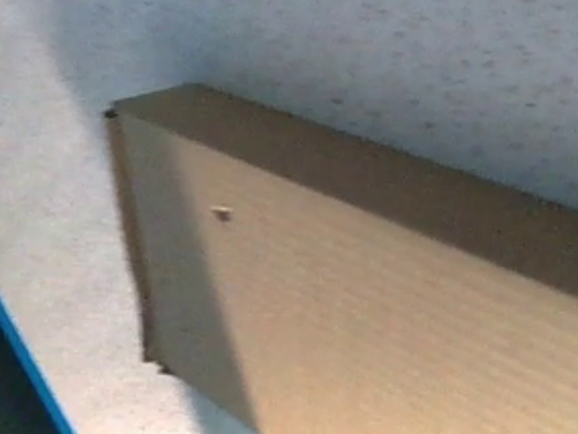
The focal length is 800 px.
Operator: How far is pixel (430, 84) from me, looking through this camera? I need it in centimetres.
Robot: 30.6 centimetres
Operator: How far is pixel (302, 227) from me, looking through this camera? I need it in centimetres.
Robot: 30.8 centimetres
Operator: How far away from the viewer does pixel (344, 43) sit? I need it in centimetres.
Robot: 33.0 centimetres
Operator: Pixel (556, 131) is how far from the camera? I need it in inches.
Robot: 10.7 inches
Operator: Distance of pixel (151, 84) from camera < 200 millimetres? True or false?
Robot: false
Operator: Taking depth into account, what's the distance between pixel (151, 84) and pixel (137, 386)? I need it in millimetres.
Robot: 279 millimetres
